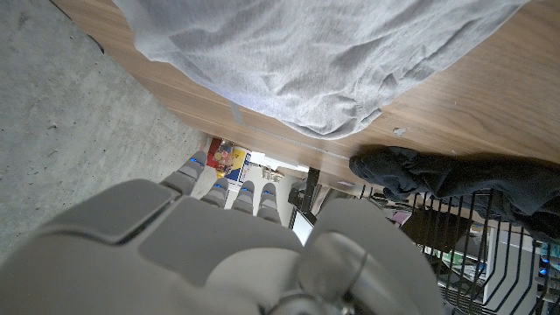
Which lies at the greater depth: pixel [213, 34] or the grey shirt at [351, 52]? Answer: the grey shirt at [351, 52]
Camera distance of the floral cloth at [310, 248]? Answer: I can't see the floral cloth here.
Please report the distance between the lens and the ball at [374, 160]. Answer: I can't answer that: there isn't a ball in the photo.
